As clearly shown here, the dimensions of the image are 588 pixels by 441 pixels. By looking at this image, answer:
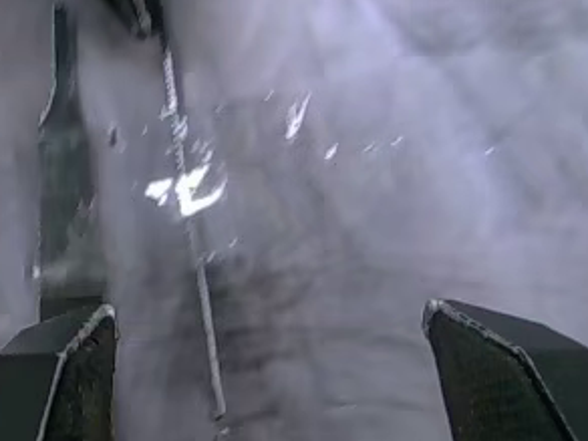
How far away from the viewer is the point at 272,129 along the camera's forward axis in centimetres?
14.9

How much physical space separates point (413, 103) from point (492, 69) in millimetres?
20

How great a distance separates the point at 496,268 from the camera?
140 millimetres

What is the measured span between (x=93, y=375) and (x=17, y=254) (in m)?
0.056

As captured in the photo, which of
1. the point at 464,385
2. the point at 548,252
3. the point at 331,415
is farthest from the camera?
the point at 548,252

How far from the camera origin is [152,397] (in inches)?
4.67

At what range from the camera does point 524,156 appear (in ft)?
0.504

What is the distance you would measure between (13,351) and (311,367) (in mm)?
61

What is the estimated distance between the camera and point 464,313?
9.7cm

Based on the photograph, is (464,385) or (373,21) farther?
(373,21)

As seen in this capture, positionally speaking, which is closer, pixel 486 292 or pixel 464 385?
pixel 464 385

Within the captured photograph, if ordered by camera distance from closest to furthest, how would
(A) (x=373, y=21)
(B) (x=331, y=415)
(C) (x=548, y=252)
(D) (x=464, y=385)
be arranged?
(D) (x=464, y=385) < (B) (x=331, y=415) < (C) (x=548, y=252) < (A) (x=373, y=21)

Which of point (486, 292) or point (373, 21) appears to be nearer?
point (486, 292)

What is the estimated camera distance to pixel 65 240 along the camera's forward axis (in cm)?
13.0

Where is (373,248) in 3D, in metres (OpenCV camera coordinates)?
(0.013, 0.005, 0.139)

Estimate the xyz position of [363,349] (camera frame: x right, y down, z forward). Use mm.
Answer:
(11, 21, 128)

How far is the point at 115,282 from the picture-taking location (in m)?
0.127

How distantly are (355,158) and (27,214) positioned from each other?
60 millimetres

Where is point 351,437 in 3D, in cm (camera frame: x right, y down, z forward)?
(0.9, 3.3, 12.0)

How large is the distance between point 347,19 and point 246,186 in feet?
0.155

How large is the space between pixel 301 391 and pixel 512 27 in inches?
3.69

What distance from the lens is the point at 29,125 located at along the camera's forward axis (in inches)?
5.58

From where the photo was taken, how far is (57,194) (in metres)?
0.134
